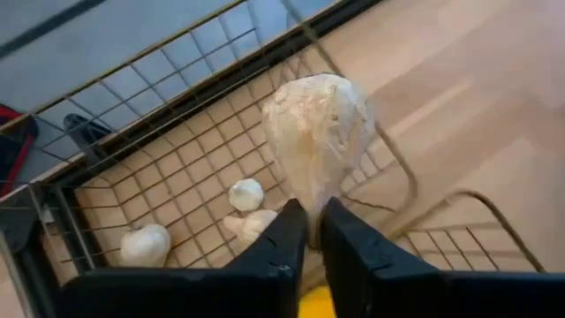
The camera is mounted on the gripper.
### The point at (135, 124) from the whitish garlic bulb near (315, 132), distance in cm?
~30.8cm

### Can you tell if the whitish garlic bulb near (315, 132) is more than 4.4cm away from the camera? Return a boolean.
true

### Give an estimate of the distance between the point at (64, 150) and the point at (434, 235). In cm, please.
~45.4cm

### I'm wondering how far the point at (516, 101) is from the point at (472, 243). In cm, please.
~18.2cm

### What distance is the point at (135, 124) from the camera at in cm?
~33.6cm

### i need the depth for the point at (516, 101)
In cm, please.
~34.3cm

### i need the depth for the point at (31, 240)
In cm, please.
~31.1cm

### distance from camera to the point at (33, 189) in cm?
~31.6cm

